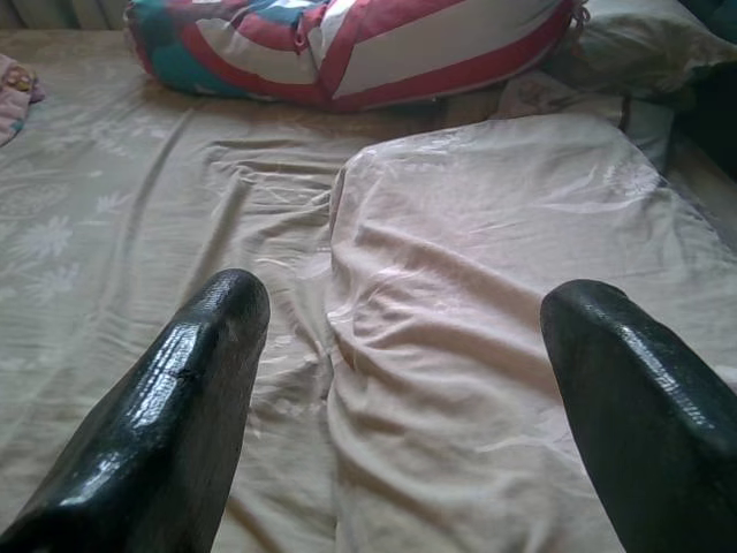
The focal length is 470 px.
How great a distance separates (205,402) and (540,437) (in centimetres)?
28.5

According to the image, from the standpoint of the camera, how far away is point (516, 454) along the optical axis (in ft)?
0.966

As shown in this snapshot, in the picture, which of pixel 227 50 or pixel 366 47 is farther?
pixel 227 50

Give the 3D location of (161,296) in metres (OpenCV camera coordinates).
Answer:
(-0.257, 0.025, 0.562)

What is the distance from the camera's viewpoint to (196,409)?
0.062m

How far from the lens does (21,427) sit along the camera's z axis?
1.424 ft

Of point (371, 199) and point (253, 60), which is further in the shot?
point (253, 60)

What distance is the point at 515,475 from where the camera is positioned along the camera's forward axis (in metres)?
0.284

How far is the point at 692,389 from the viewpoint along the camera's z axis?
61mm

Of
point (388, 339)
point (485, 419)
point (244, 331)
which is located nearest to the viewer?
point (244, 331)

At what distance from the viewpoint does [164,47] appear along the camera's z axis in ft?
3.030

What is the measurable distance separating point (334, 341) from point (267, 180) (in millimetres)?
392

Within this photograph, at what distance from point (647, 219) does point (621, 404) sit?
458mm

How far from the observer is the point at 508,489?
278mm

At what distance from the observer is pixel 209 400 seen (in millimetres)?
67

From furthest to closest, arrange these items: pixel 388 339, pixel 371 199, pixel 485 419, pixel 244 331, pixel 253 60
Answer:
1. pixel 253 60
2. pixel 371 199
3. pixel 388 339
4. pixel 485 419
5. pixel 244 331

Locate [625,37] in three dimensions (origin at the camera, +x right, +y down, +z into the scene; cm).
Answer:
(40.1, -37.7, 71.8)

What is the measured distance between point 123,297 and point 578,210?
21.09 inches

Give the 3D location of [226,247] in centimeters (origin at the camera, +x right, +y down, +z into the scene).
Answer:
(-19.9, -4.0, 63.1)

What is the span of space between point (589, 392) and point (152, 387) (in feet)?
0.238

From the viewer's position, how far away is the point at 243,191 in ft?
2.372

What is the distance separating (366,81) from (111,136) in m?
0.494
